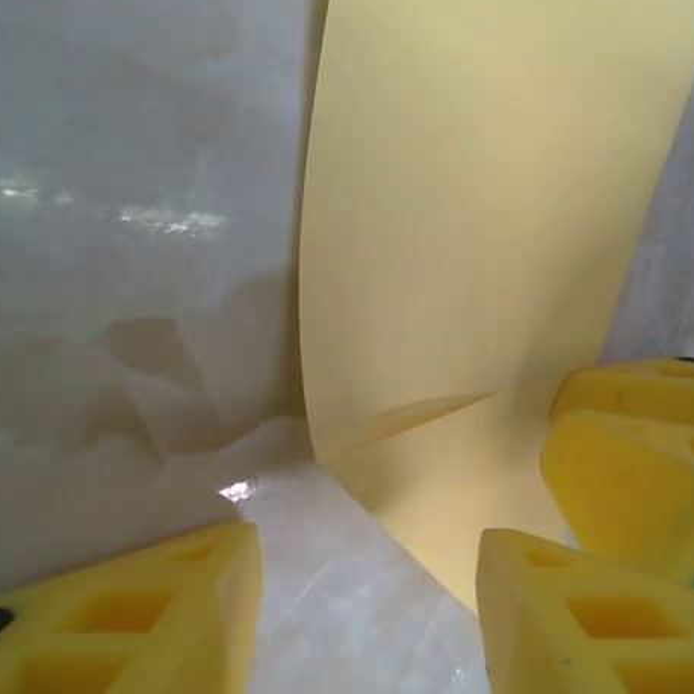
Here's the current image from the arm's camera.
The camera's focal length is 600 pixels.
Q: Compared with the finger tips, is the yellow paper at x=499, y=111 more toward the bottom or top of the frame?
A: Top
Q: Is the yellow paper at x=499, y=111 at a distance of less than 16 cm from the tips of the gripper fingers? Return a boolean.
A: True
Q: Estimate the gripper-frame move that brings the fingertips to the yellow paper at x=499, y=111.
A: 2.3 cm right, 6.1 cm up, 4.5 cm forward
